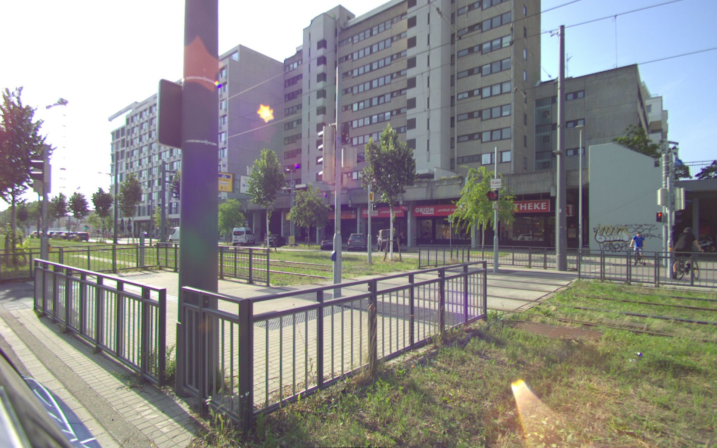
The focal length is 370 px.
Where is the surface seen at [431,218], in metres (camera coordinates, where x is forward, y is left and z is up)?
(44.67, -9.43, 0.50)

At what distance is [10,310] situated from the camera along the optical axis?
691 centimetres

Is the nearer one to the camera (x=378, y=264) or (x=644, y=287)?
(x=644, y=287)

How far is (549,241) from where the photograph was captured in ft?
138

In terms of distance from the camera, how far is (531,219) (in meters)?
41.8

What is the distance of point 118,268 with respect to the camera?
1412 cm

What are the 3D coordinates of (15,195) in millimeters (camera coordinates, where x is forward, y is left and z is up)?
(15452, 13990, 1104)

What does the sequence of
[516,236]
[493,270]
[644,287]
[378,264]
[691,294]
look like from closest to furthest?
[691,294]
[644,287]
[493,270]
[378,264]
[516,236]

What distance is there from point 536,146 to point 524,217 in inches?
645

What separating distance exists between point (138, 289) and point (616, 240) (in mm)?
30630

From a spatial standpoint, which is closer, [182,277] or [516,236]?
[182,277]

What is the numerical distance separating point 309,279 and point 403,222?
1442 inches

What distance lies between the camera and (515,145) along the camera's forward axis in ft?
147

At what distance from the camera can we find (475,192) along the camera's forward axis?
2880cm

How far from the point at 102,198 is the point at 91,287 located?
4068cm

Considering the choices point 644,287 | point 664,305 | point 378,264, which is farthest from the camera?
point 378,264

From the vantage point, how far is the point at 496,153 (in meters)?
45.7

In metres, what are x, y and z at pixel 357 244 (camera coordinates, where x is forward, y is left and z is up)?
(35.45, -0.45, -2.01)

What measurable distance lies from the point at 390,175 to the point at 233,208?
124 ft

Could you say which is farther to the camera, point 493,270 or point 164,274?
point 493,270

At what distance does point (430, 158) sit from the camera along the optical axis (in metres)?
49.0

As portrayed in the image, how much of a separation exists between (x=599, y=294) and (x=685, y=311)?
66.5 inches

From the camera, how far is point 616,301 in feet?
26.8
